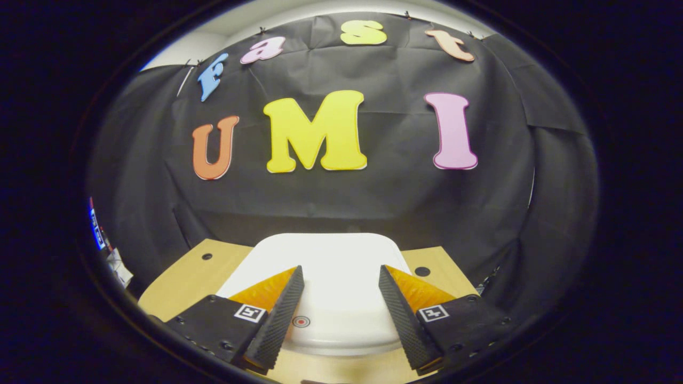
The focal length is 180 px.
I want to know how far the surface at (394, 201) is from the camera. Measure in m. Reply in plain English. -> It's roughly 0.563 m from the lens.
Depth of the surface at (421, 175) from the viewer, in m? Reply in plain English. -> Its depth is about 0.517 m.
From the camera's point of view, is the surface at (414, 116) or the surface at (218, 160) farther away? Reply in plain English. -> The surface at (218, 160).
